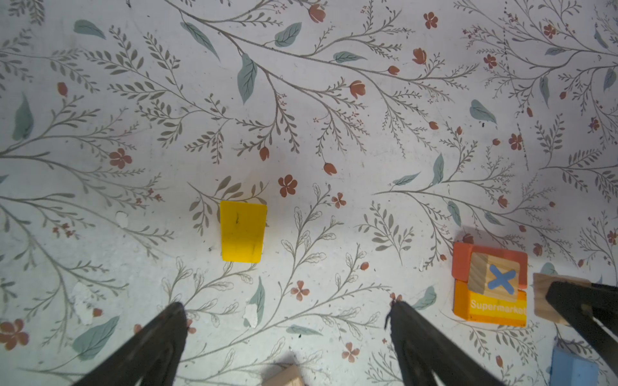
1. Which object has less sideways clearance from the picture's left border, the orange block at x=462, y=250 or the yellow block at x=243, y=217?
the yellow block
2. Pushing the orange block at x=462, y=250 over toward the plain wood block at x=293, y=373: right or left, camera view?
left
